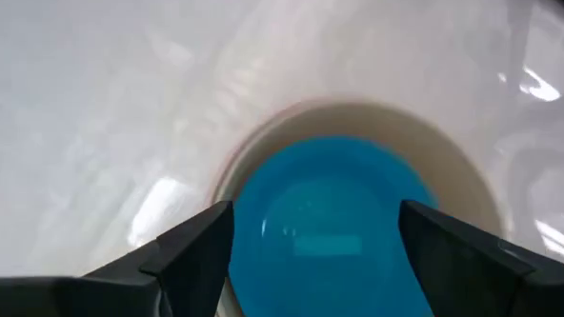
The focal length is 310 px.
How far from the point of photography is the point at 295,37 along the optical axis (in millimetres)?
304

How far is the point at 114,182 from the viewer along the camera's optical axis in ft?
0.784

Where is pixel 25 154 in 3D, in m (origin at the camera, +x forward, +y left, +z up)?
(0.228, 0.189, 0.003)

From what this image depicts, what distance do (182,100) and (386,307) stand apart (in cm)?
21.8

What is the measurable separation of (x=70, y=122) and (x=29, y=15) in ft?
0.307

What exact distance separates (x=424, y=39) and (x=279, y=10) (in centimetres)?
16.7

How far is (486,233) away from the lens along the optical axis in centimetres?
7.7

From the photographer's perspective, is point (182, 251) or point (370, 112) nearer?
point (182, 251)

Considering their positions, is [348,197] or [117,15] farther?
[117,15]

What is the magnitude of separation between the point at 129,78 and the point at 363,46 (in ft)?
0.746

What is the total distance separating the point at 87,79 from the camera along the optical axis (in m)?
0.249

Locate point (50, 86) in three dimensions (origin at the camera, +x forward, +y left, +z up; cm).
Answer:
(24.2, 17.9, 5.6)

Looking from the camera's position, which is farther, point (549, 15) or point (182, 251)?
point (549, 15)

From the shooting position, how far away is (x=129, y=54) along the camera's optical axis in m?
0.261

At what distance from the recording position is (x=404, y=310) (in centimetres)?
17.6

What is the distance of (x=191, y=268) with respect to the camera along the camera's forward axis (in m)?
0.072

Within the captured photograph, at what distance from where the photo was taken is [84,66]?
251 millimetres

